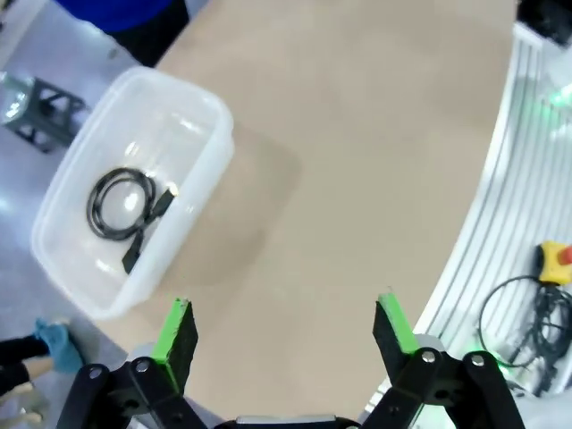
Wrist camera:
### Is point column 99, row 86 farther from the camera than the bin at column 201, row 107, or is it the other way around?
Point column 99, row 86

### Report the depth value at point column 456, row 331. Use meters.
Roughly 0.543 m

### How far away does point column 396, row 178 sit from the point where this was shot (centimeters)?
Roughly 45.5 cm

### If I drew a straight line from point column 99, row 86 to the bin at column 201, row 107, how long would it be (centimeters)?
Roughly 173.1 cm

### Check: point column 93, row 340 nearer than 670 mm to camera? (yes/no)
No

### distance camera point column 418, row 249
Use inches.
Roughly 17.1 in

